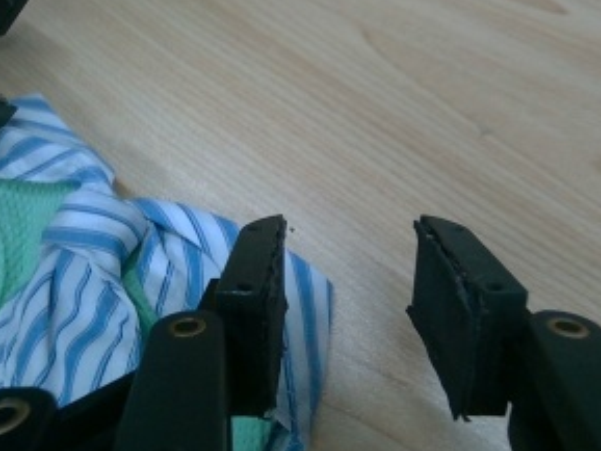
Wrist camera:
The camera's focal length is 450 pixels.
1. What's nearer the camera in this picture, the spot at pixel 63,348 or the spot at pixel 454,36?
I'd say the spot at pixel 63,348.
2. What's nearer the camera in this picture, the spot at pixel 271,348 or the spot at pixel 186,169?
I'd say the spot at pixel 271,348.
3. What's nearer the camera in this picture, the spot at pixel 533,406 or the spot at pixel 379,275?
I'd say the spot at pixel 533,406.
4. I'd like the distance from the camera to the spot at pixel 383,38. (in meters)
0.162 meters from the camera.
5. How far is the spot at pixel 186,169 from the spot at pixel 454,36? (in meters)
They're about 0.106 meters apart.
6. If you measured straight from the spot at pixel 271,348 to the spot at pixel 383,38 with a ruler, what would you get? (in meters)
The distance is about 0.128 meters.
7. What's the 3D distance the spot at pixel 63,348 to the spot at pixel 533,406? (in meters)
Best guess: 0.098 meters.
